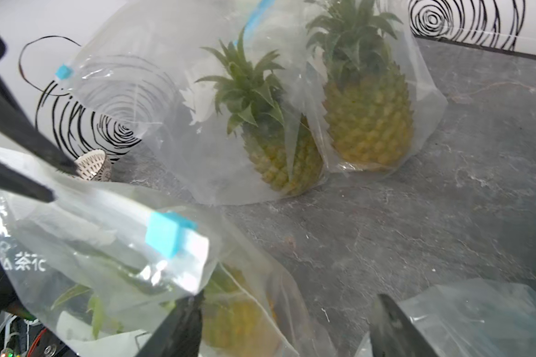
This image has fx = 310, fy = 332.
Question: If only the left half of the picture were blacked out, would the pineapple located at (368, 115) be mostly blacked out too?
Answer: no

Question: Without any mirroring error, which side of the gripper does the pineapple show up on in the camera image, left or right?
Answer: right

